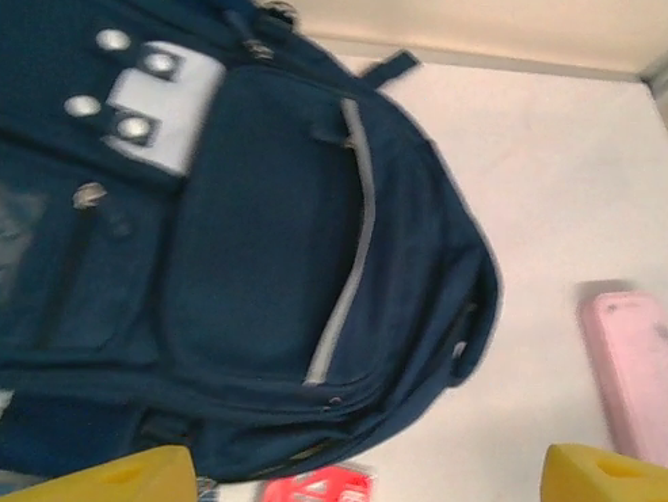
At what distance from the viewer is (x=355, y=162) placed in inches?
16.20

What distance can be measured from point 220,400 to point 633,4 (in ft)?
2.088

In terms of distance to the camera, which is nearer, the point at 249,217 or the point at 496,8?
the point at 249,217

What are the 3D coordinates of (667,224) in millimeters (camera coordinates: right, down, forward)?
(405, -32, 625)

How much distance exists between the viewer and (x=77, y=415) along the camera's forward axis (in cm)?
31.5

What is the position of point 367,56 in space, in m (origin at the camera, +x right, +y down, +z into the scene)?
(0.036, -0.204, 0.567)

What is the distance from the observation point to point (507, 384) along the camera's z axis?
0.467m

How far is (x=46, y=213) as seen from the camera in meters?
0.321

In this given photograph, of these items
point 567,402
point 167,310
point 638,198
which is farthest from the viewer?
point 638,198

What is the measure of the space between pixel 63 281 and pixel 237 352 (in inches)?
4.23

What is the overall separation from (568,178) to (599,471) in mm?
579

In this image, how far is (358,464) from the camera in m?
0.398

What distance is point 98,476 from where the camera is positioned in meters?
0.080

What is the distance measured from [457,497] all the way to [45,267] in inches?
13.33

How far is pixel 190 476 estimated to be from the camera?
0.094 m

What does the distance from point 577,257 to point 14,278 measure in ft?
1.658

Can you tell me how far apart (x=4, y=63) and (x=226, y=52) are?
0.151 meters

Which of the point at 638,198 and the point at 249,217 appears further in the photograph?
the point at 638,198

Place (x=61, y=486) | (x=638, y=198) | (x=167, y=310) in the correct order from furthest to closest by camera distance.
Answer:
(x=638, y=198) → (x=167, y=310) → (x=61, y=486)

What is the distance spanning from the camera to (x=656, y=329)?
0.514 m

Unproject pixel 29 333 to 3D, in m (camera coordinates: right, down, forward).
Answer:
(-0.168, 0.045, 0.298)

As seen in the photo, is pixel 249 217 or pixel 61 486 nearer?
pixel 61 486

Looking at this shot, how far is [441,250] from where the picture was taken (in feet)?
1.325
